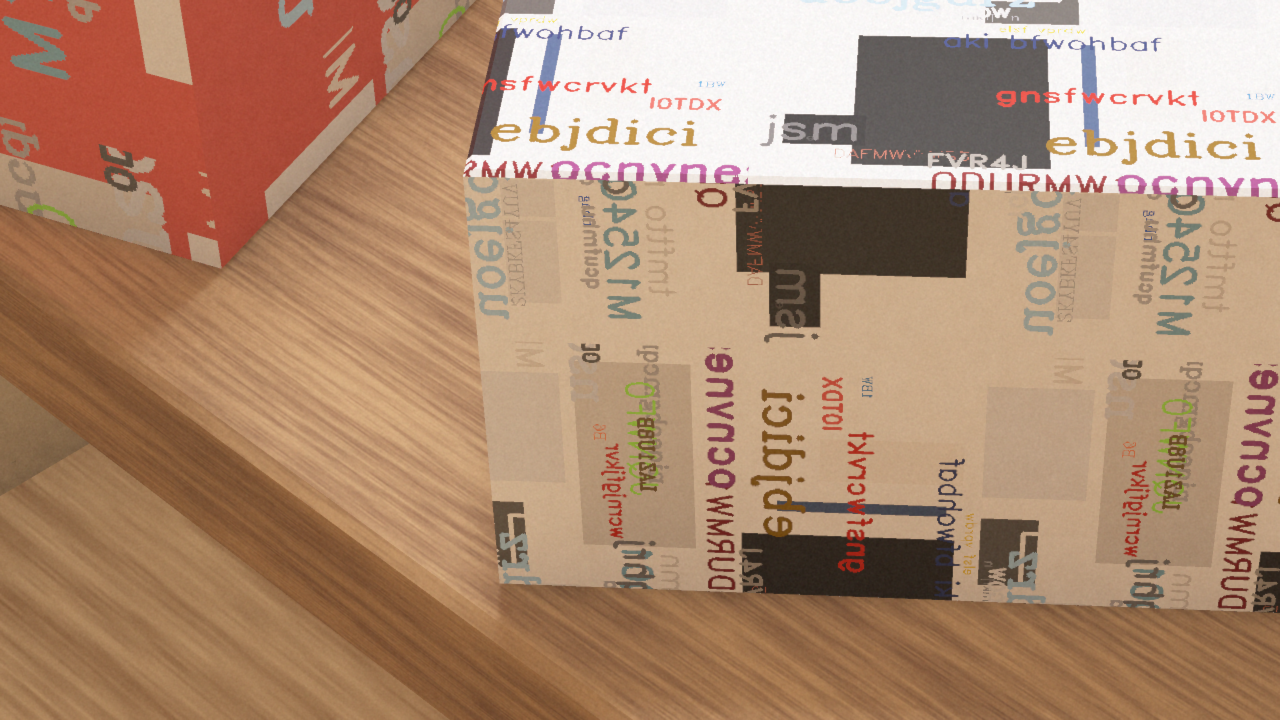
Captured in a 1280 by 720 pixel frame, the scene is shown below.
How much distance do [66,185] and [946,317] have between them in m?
0.18

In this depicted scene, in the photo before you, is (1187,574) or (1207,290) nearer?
(1207,290)

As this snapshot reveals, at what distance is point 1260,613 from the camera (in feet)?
1.43

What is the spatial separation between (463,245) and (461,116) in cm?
3.9

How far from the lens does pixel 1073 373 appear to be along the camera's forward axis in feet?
1.34

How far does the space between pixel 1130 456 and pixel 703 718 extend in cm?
7.1

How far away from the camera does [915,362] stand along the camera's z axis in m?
0.41

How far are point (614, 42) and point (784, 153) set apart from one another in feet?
0.12

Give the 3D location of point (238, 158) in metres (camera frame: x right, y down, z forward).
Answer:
(-0.068, -0.034, 0.502)

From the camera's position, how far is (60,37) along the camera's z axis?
0.49 meters

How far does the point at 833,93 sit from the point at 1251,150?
5.7cm

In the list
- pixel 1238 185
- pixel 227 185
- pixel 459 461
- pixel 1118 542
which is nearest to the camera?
pixel 1238 185

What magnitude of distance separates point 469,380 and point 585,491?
5.7 cm

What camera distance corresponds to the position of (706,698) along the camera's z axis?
42.7 cm

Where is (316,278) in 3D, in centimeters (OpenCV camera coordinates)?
(-5.5, -1.4, 50.5)

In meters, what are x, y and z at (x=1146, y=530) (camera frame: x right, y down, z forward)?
(0.072, 0.024, 0.427)

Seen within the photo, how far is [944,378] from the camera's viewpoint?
41.2 cm

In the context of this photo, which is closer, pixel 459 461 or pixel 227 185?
pixel 459 461

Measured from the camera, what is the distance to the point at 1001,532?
0.43m

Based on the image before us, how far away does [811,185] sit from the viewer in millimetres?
393

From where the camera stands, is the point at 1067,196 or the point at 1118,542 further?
the point at 1118,542

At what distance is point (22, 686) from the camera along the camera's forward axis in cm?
135.1

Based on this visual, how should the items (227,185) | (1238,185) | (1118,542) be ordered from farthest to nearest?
(227,185), (1118,542), (1238,185)
